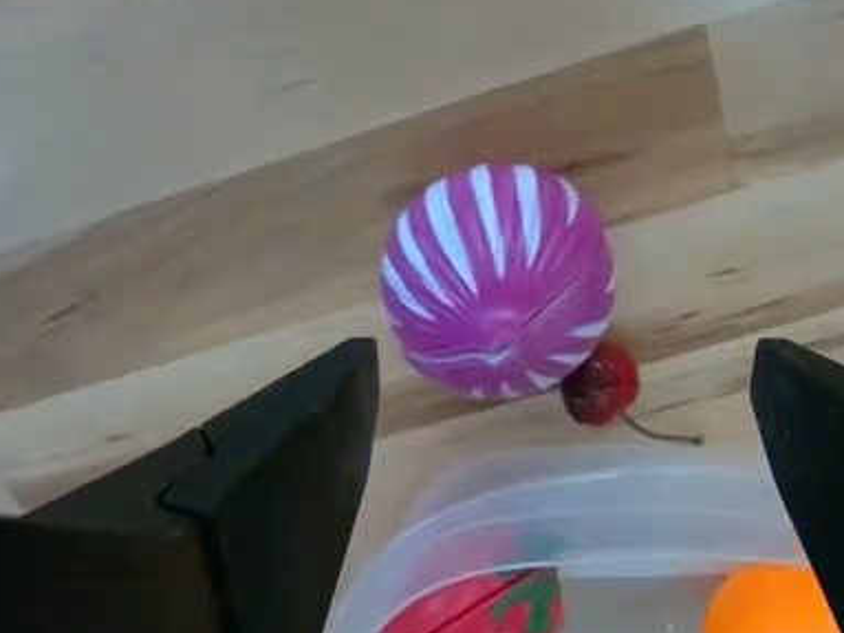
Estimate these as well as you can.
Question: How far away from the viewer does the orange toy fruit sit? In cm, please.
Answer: about 20.9 cm

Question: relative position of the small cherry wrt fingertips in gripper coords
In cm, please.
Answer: 1.1 cm right / 4.3 cm down / 6.9 cm forward

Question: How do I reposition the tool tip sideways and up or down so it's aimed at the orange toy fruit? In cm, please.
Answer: 6.4 cm right / 11.5 cm down

